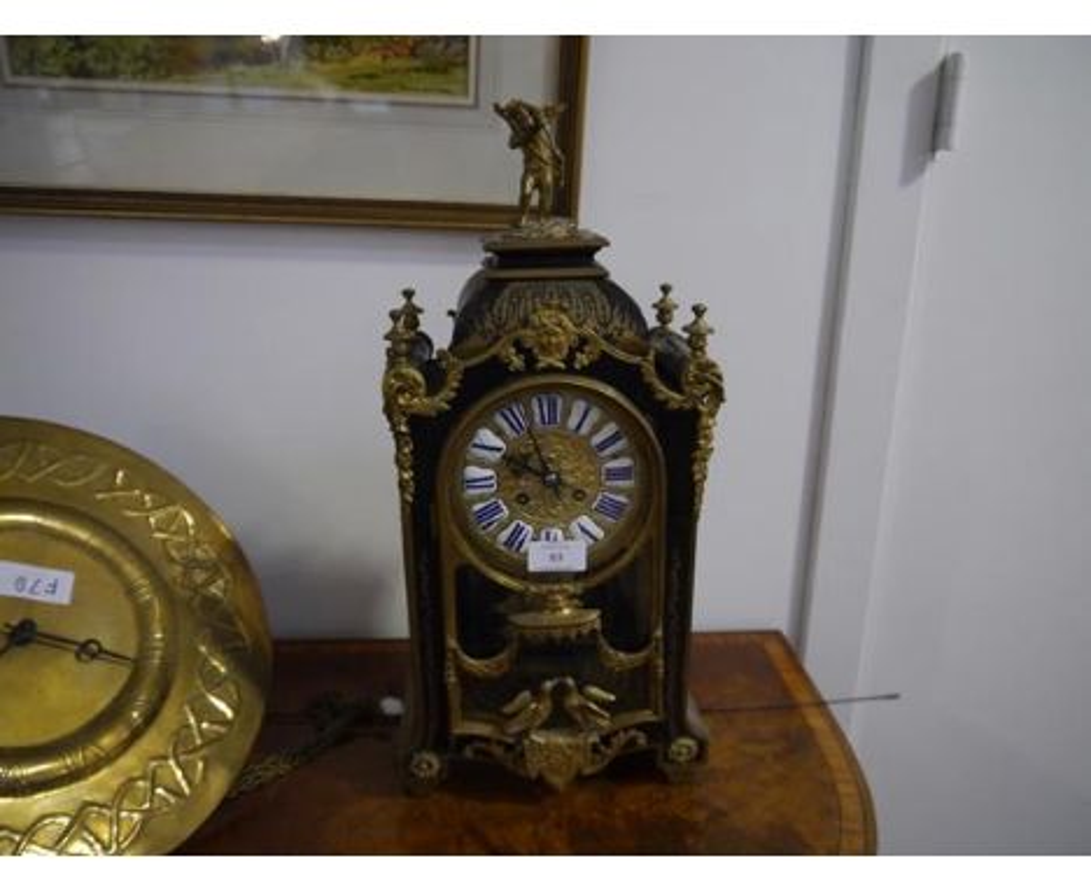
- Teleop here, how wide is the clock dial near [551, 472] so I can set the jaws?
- 142 millimetres or so.
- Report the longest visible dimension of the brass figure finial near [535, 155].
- Roughly 86 millimetres at its longest.
